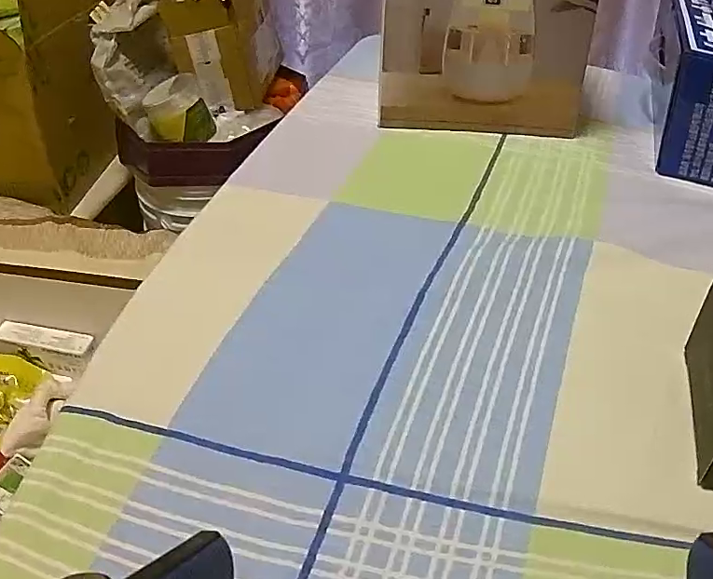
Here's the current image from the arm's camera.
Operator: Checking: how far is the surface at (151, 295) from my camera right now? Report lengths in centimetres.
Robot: 33.5
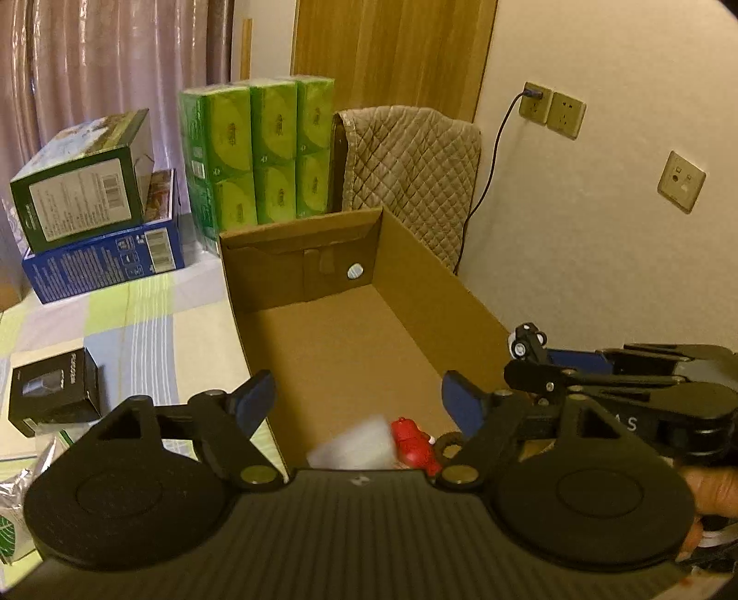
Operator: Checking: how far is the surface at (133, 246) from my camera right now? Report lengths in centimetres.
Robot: 42.9
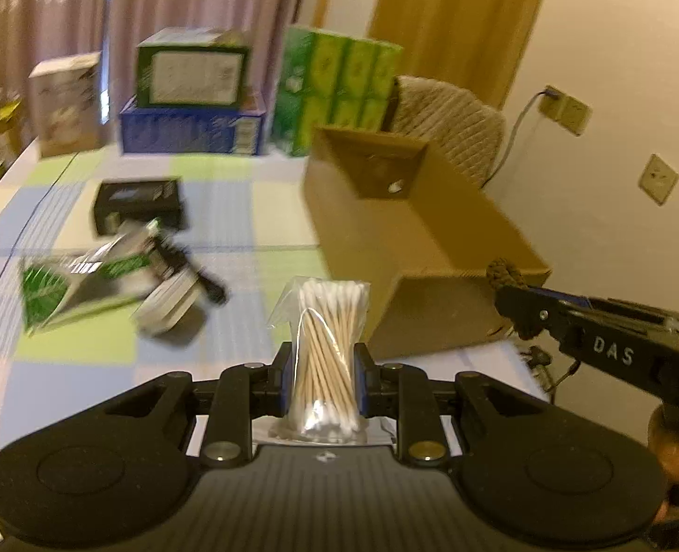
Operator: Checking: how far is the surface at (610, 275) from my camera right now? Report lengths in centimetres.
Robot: 67.1
